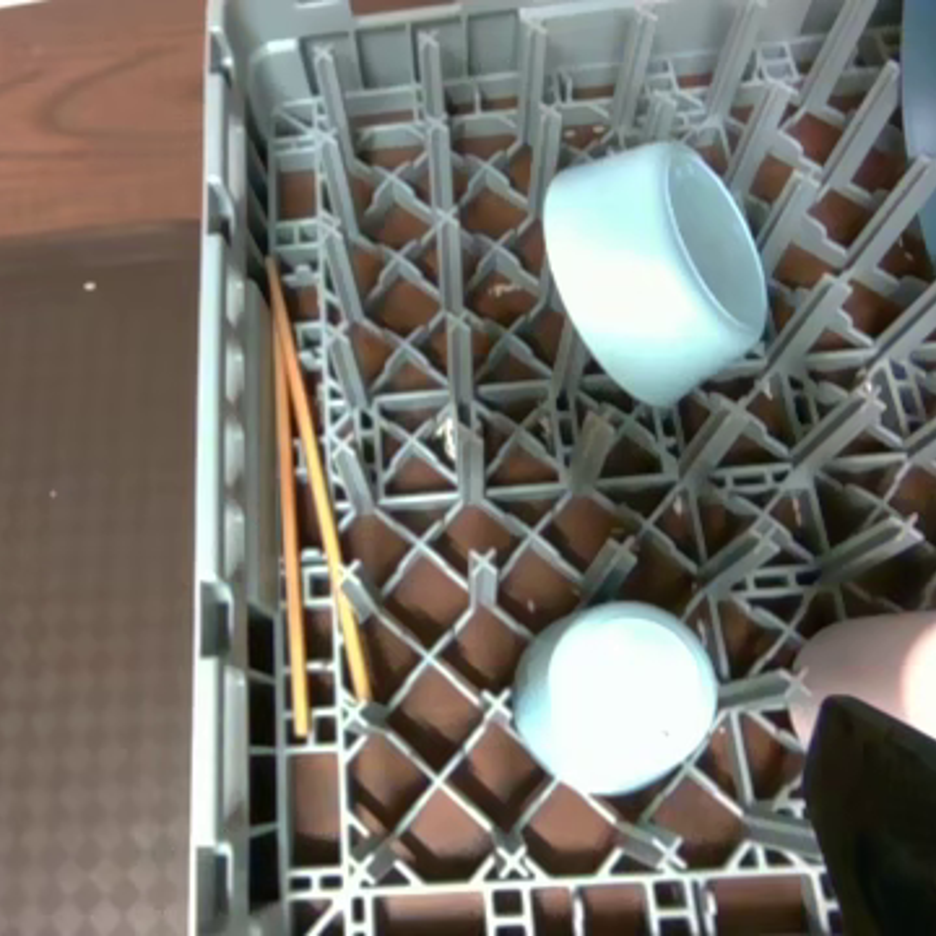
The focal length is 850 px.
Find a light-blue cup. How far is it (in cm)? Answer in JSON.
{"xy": [612, 690], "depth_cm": 28.9}
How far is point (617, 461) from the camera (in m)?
0.416
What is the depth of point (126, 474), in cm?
45.1
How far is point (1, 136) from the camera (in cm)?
54.6
